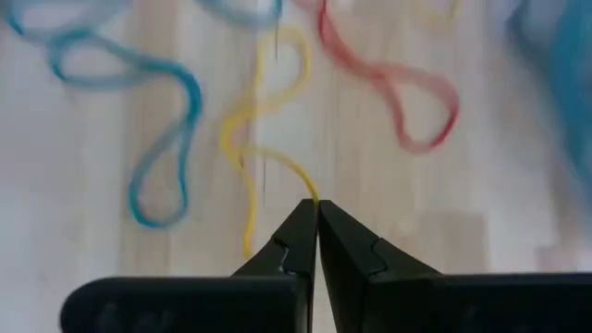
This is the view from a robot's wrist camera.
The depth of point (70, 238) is 15.1 centimetres.
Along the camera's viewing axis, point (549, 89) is 17.0 centimetres out.
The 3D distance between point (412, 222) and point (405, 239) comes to 1.0 centimetres.
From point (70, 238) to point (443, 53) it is 23.2 centimetres.
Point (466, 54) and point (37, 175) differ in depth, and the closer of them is point (37, 175).
